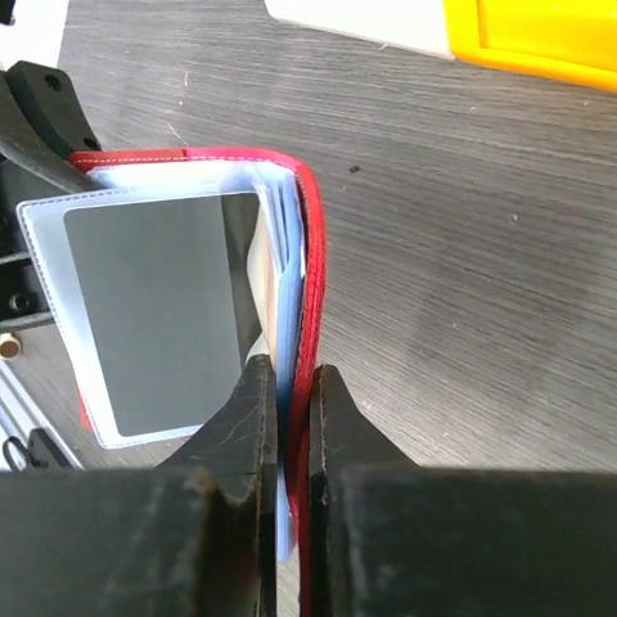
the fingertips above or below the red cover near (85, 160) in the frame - Below.
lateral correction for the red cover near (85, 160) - Left.
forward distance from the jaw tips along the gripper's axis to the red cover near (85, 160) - 7.8 cm.
